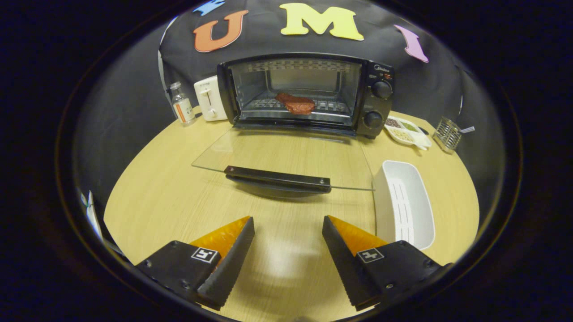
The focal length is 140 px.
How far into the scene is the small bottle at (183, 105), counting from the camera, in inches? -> 13.8in
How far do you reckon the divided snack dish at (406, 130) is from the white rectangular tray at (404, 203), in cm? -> 28.6cm
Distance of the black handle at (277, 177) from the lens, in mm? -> 166mm
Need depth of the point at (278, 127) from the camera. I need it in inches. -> 12.0in
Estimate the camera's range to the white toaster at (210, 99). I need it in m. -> 0.331m
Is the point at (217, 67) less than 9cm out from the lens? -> nope
